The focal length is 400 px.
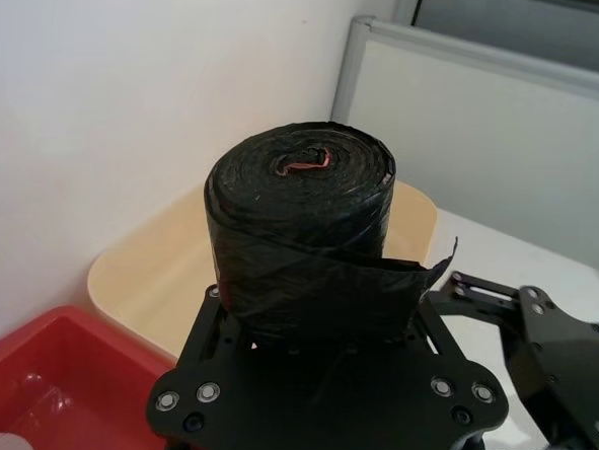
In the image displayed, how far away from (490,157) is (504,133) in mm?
44

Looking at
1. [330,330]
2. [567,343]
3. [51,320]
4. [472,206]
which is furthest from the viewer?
[472,206]

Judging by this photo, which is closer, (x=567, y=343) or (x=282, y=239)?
(x=282, y=239)

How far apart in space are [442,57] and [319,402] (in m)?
0.619

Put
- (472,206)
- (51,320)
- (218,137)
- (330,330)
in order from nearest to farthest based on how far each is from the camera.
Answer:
1. (330,330)
2. (51,320)
3. (218,137)
4. (472,206)

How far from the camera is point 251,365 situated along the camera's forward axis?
4.38 inches

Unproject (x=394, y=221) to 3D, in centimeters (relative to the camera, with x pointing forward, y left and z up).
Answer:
(58.9, -14.0, 0.5)

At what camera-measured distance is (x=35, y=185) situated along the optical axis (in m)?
0.269

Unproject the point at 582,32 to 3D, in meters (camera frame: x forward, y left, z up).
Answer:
(0.678, -0.488, 0.332)

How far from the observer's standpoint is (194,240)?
494 mm

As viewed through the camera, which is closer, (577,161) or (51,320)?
(51,320)

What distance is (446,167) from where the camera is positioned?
2.222 ft

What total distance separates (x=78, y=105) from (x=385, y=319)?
0.269m

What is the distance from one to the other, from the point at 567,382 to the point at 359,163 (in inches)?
6.14

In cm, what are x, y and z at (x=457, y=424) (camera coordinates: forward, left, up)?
(9.3, -3.7, -4.7)

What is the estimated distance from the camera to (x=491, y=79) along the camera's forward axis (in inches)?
23.19

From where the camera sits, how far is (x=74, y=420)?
0.981ft

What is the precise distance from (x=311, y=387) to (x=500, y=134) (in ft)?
2.067

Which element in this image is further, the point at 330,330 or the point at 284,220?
the point at 330,330

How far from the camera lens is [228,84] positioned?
43.4cm

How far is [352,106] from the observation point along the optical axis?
69.3 cm

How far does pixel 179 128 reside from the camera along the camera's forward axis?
1.294 ft

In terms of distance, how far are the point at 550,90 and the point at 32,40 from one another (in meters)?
0.623
